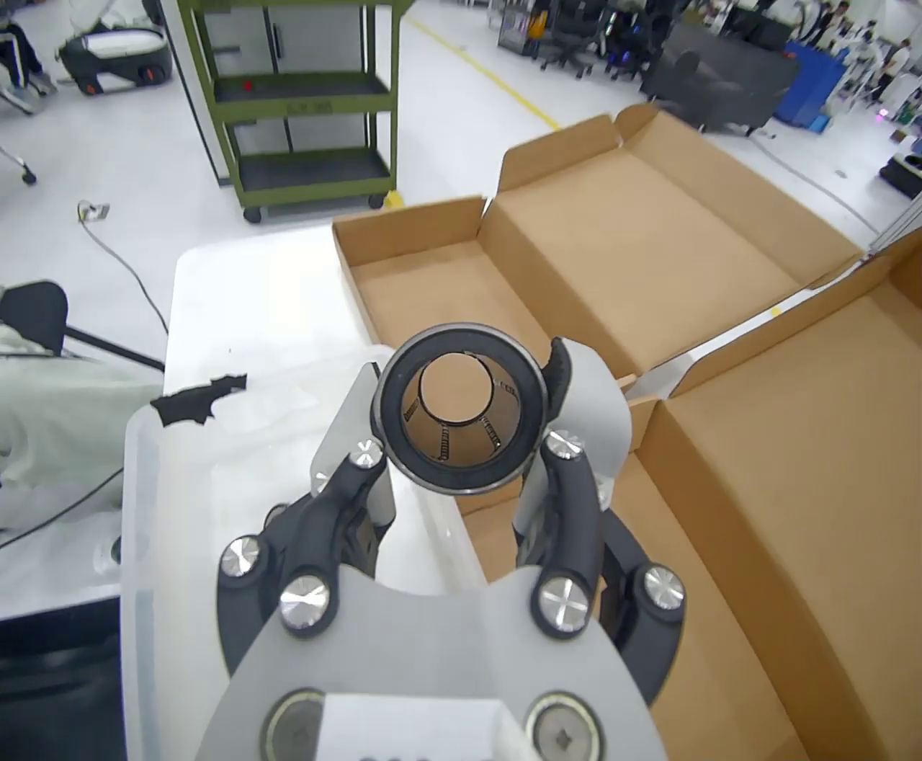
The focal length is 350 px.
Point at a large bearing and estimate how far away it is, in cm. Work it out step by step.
Location: (478, 468)
Endpoints: (437, 490), (483, 325)
Size in the image = sqrt((483 - 437)**2 + (490 - 325)**2) = 171 px
Physical size ~ 5.0 cm
Distance = focal length * physical size / size in the image = 350 * 5.0 / 171 = 10.2 cm
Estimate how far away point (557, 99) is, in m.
2.46
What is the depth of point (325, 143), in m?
1.50
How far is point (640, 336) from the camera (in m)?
0.33
